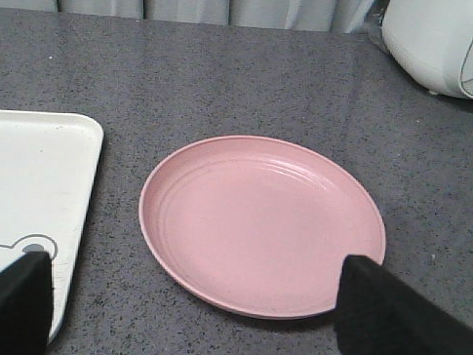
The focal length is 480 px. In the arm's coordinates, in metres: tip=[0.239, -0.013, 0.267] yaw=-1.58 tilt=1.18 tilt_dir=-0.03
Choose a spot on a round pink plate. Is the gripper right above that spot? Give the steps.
Round pink plate: at (253, 219)
Where the gripper would land: below the image
Gap right in the image ≈ 0.062 m
Gap up in the image ≈ 0.201 m
Image right, in the arm's axes = (cos(yaw), sin(yaw)) = (cos(-1.58), sin(-1.58)) = (-0.009, -1.000)
Image up, in the arm's axes = (-sin(yaw), cos(yaw)) = (1.000, -0.009)
Move = gap right · image right + gap up · image up = 0.062 · (-0.009, -1.000) + 0.201 · (1.000, -0.009) = (0.200, -0.064) m
Goal = tip + move = (0.239, -0.013) + (0.200, -0.064) = (0.439, -0.077) m
Distance to move = √(0.200² + (-0.064)²) = 0.210 m
Lined up (within 0.02 m)? 0.210 ≥ 0.02, so no
